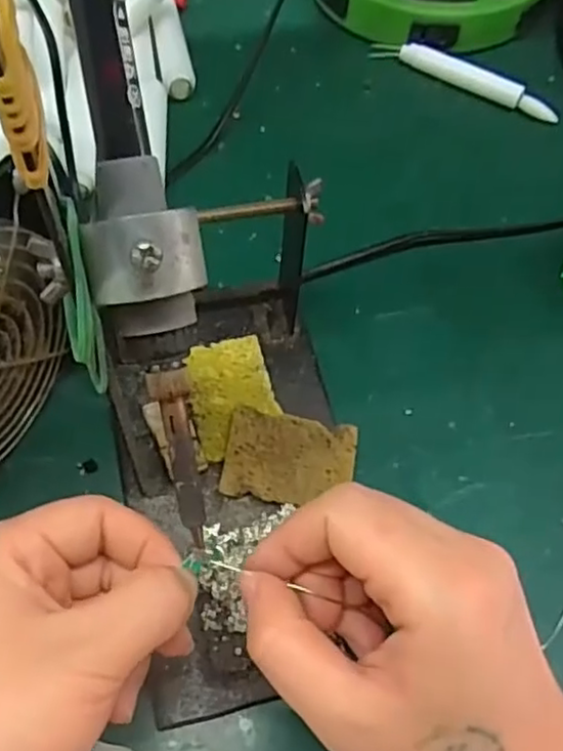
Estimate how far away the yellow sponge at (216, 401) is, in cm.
31.4
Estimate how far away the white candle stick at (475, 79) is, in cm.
41.4
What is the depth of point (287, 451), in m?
0.29
